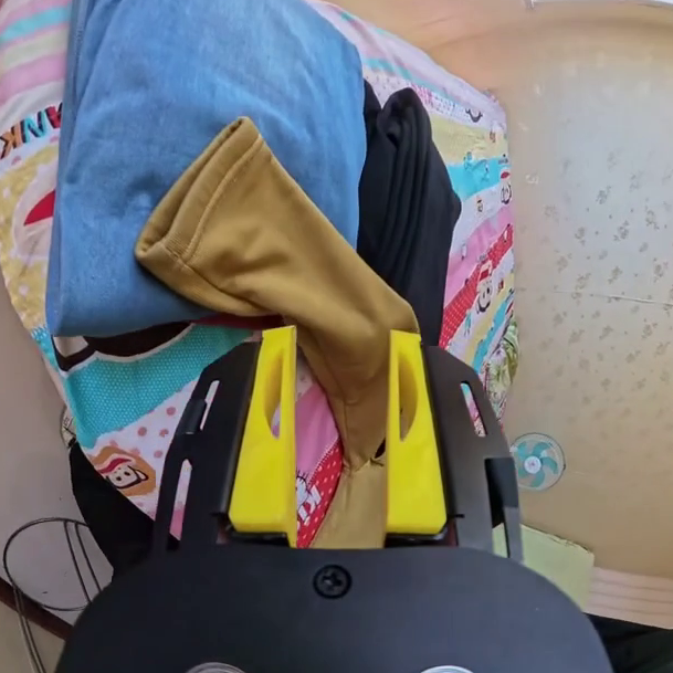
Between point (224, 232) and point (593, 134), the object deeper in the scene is point (593, 134).
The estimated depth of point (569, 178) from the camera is 109.0 cm.
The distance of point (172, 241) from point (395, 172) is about 28.4 cm.
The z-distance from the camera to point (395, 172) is 34.2 cm.
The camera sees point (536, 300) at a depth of 147.1 cm.
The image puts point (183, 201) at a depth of 16.0 cm.
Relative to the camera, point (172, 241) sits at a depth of 15.8 cm.
